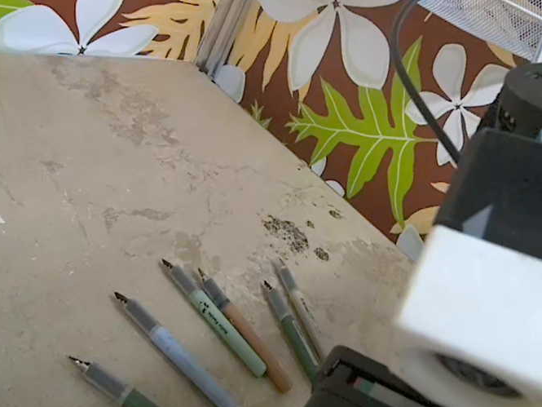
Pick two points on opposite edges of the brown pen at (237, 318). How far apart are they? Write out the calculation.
Physical span ≈ 11.8 cm
Endpoints: (202, 270), (289, 390)
Span in the image = √((289 - 202)² + (390 - 270)²) = 148 px
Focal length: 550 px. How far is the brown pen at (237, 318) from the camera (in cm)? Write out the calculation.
Distance = focal length · physical span / span in the image = 550 · 11.8 / 148 = 43.9 cm
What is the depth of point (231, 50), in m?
0.902
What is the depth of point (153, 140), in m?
0.604
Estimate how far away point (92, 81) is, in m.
0.638
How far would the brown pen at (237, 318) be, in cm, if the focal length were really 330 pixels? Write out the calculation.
Distance = focal length · physical span / span in the image = 330 · 11.8 / 148 = 26.3 cm
